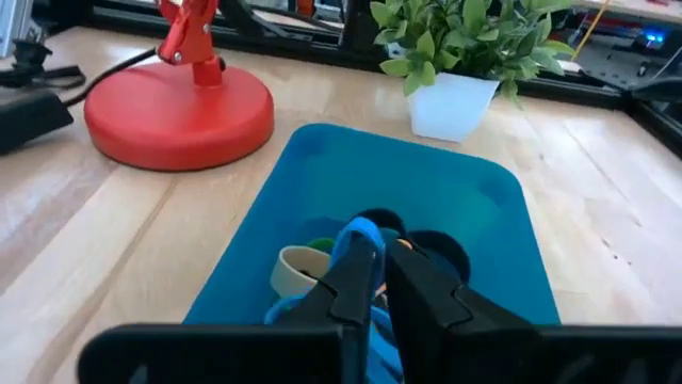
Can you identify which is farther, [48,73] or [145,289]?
[48,73]

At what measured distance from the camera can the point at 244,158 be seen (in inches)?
10.92

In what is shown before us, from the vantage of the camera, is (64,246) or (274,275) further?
(64,246)

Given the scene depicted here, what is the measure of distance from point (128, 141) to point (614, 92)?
0.57 meters

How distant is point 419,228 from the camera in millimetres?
236

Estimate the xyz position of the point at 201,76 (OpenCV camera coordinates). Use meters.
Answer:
(-0.121, -0.102, 0.293)

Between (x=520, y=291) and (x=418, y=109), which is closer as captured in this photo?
(x=520, y=291)

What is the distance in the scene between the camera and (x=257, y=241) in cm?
15.8

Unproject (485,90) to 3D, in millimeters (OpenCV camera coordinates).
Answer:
(120, -89, 290)

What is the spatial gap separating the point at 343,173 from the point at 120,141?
161 mm

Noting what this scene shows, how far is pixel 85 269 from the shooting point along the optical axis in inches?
7.35

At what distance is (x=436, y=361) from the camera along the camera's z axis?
6.4 centimetres

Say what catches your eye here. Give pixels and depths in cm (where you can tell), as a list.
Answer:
- blue rubber band (361, 223)
- bin (321, 160): 21.5 cm

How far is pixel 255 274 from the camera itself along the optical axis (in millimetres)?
159

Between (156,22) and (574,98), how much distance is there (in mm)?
554

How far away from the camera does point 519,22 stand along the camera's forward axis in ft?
0.80

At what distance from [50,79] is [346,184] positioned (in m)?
0.30

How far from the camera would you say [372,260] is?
9.1cm
